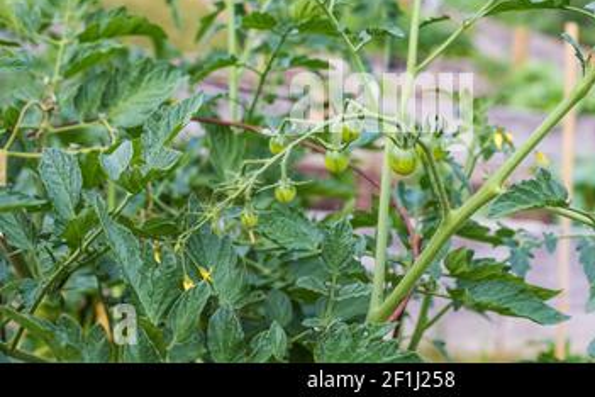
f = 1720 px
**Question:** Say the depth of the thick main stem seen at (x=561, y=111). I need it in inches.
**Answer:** 51.0 in.

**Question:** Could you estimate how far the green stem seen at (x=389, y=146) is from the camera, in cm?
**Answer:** 137.0 cm.

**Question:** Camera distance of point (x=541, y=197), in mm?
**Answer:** 1271 mm.

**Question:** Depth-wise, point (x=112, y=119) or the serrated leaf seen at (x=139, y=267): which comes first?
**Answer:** The serrated leaf seen at (x=139, y=267).

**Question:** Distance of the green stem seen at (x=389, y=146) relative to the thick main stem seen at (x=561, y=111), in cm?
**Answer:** 15.2 cm.

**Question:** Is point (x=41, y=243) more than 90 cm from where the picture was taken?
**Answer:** Yep.

